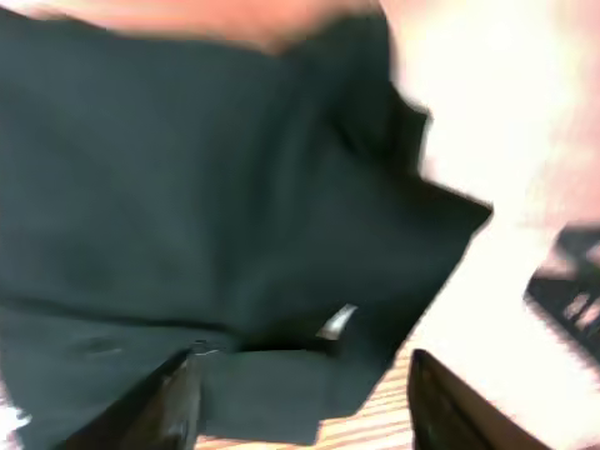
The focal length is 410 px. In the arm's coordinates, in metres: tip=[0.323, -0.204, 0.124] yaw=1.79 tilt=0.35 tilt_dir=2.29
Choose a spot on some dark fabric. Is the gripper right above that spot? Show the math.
Dark fabric: at (215, 206)
Going straight down, the gripper lands at: (230, 219)
Error right in the picture ~ -0.007 m
Error up in the picture ~ 0.008 m
Picture right, in the arm's axes = (cos(yaw), sin(yaw)) = (cos(1.79), sin(1.79)) = (-0.217, 0.976)
Picture up, in the arm's axes = (-sin(yaw), cos(yaw)) = (-0.976, -0.217)
Move = error right * picture right + error up * picture up = -0.007 * (-0.217, 0.976) + 0.008 * (-0.976, -0.217) = (-0.006, -0.009) m
Target = tip + move = (0.323, -0.204) + (-0.006, -0.009) = (0.317, -0.213) m
Distance to move = sqrt((-0.006)**2 + (-0.009)**2) = 0.011 m
Lined up (within 0.02 m)? 0.011 < 0.02, so yes
